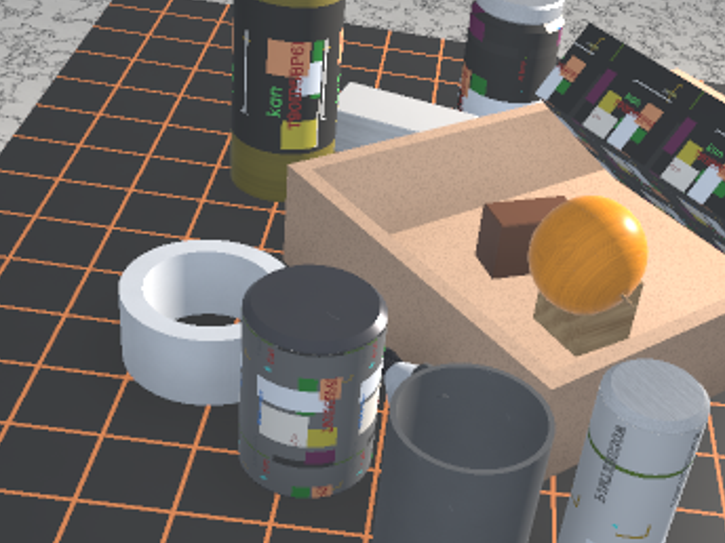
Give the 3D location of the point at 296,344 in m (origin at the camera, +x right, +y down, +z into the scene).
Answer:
(-0.032, 0.036, 0.590)

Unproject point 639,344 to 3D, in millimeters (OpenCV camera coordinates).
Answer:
(158, 41, 669)

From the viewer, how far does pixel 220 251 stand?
756 mm

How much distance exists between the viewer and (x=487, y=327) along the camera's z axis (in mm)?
670

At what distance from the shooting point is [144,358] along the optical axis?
0.705 m

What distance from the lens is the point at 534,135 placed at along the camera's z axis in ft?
2.985

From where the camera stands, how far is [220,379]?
0.700 metres

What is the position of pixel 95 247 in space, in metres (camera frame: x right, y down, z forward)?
(-0.177, -0.015, 0.832)

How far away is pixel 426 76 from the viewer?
1.100 m

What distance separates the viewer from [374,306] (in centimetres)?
61.8

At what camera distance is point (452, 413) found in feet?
1.957

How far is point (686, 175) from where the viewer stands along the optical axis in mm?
769

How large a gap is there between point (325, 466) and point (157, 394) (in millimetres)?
131
